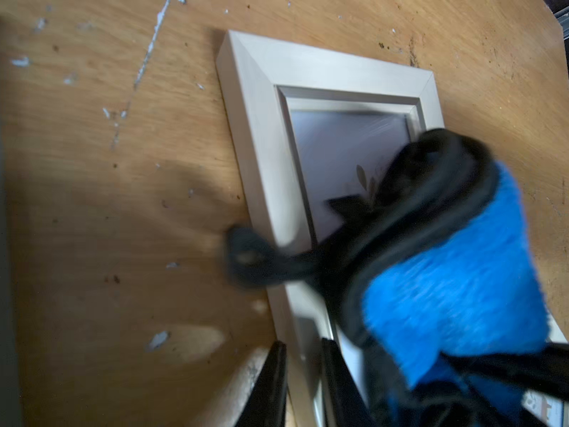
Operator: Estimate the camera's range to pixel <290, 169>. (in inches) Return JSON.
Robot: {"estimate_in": 4.0}
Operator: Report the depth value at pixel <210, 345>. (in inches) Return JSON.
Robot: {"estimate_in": 3.7}
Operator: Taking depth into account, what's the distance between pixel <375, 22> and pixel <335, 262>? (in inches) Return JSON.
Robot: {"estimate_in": 6.5}
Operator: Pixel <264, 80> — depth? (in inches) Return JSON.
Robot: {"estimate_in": 3.9}
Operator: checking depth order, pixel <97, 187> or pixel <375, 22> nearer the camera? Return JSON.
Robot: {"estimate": "pixel <97, 187>"}
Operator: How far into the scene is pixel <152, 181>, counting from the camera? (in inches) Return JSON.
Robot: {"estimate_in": 3.6}
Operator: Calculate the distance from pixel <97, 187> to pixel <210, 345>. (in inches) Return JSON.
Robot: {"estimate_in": 2.6}
